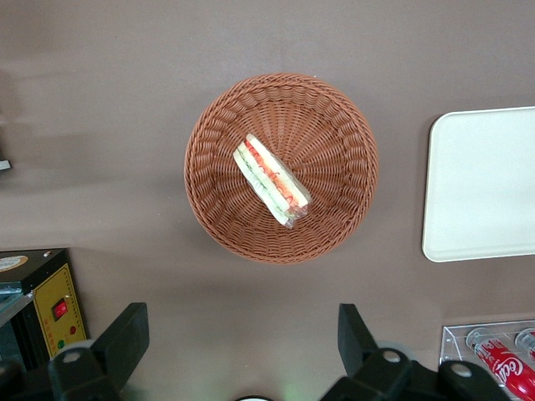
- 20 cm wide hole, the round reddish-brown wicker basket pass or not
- no
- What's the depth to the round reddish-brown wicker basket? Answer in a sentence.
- The camera is separated from the round reddish-brown wicker basket by 51.0 cm.
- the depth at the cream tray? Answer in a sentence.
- The cream tray is at a depth of 56.1 cm.
